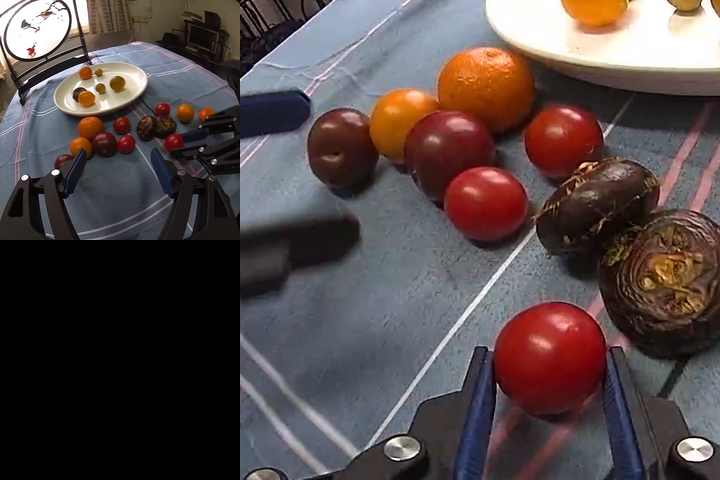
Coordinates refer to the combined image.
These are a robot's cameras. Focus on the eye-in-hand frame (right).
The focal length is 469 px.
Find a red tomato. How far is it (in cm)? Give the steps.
Location: (551, 356)
Opposite edges: (509, 399), (592, 316)
Size in the image = sqrt((592 - 509)^2 + (399 - 316)^2) = 117 px
Real size: about 2.9 cm
Depth = focal length * real size / size in the image = 469 * 2.9 / 117 = 11.6 cm
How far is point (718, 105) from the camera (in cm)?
19.0
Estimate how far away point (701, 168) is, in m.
0.172
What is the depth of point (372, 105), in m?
0.276
